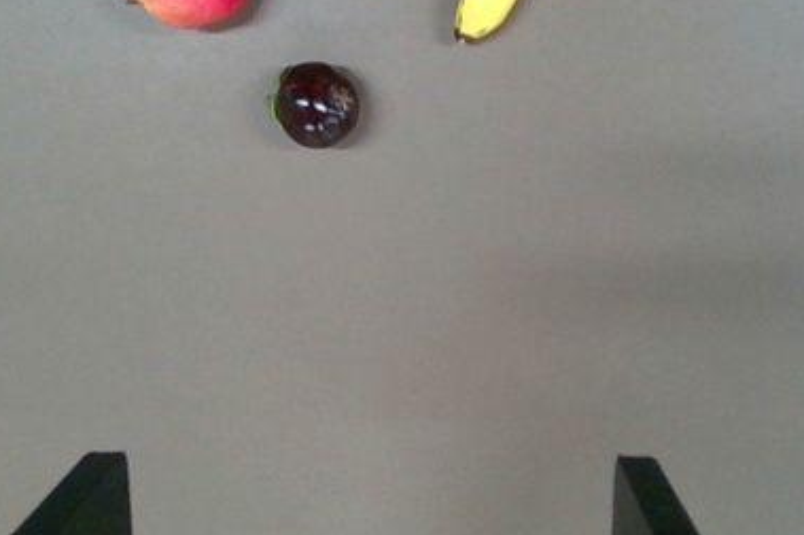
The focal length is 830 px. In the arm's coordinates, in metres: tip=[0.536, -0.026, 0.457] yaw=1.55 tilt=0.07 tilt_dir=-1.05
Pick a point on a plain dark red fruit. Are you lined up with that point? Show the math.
Plain dark red fruit: at (319, 98)
Going straight down, the gripper lands at: (446, 193)
Error right in the image ≈ -0.085 m
Error up in the image ≈ 0.074 m
Image right, in the arm's axes = (cos(yaw), sin(yaw)) = (cos(1.55), sin(1.55)) = (0.021, 1.000)
Image up, in the arm's axes = (-sin(yaw), cos(yaw)) = (-1.000, 0.021)
Move = error right × image right + error up × image up = -0.085 × (0.021, 1.000) + 0.074 × (-1.000, 0.021) = (-0.076, -0.083) m
New position = tip + move = (0.536, -0.026) + (-0.076, -0.083) = (0.460, -0.109) m
Distance to move = √((-0.076)² + (-0.083)²) = 0.113 m
Lined up (within 0.02 m)? 0.113 ≥ 0.02, so no
